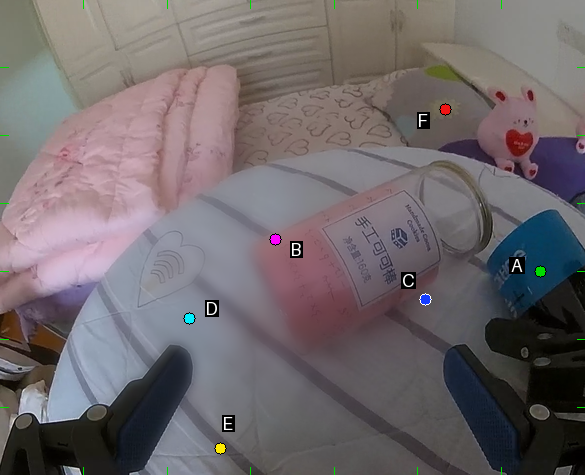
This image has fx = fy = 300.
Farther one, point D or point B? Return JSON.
{"value": "point D"}
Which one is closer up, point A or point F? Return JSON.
{"value": "point A"}
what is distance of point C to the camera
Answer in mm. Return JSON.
{"value_mm": 177}
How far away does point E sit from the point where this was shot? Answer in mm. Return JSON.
{"value_mm": 140}
